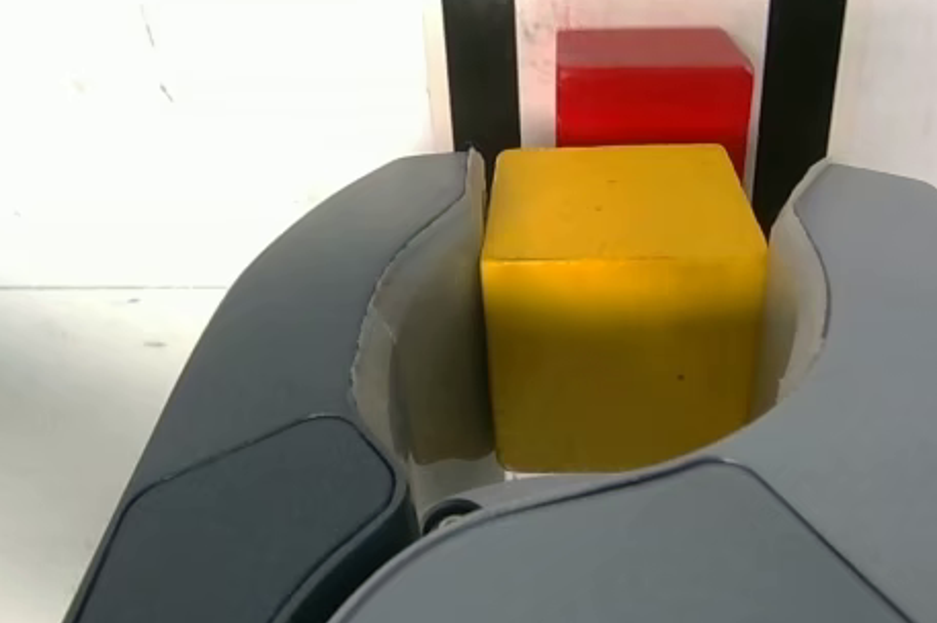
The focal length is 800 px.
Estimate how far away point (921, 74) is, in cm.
19.6
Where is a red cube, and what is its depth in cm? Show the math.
Pixel: (632, 85)
Edge pixels: (556, 85), (750, 105)
Apparent span = √((750 - 556)² + (105 - 85)²) = 195 px
Real span ≈ 3.9 cm
Depth = focal length · real span / apparent span = 800 · 3.9 / 195 = 16.0 cm
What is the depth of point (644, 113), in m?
0.159
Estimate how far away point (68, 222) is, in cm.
23.6
